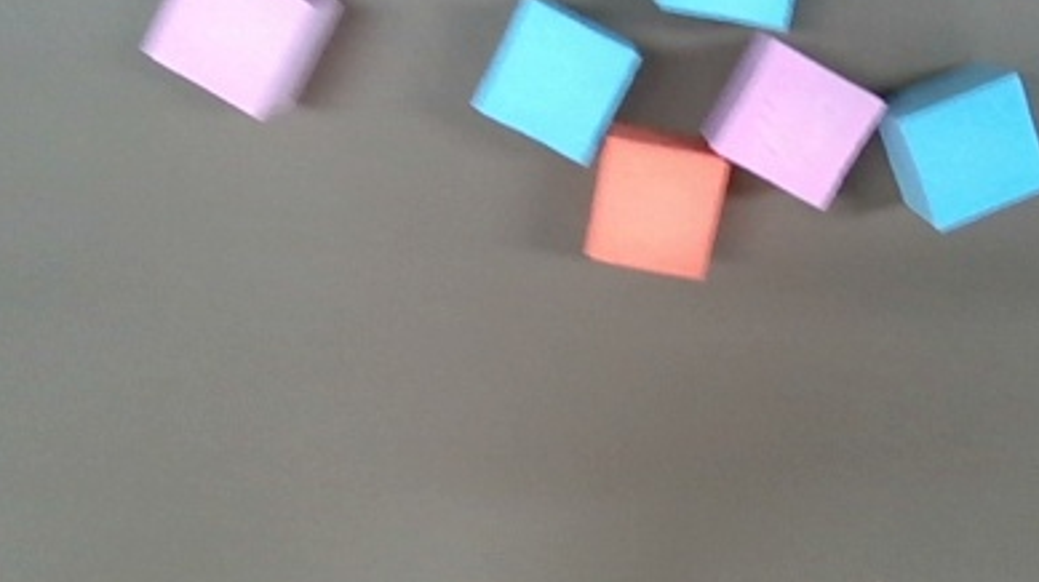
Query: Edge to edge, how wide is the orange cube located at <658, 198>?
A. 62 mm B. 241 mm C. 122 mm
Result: A
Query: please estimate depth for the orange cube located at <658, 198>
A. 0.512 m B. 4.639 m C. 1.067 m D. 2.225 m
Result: A
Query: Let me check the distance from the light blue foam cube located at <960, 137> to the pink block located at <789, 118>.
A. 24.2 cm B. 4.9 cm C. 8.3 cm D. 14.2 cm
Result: C
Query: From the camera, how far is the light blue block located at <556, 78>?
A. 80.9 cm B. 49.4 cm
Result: B
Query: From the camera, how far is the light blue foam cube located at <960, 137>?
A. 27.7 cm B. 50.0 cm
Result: B
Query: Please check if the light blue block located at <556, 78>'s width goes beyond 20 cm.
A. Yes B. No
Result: B
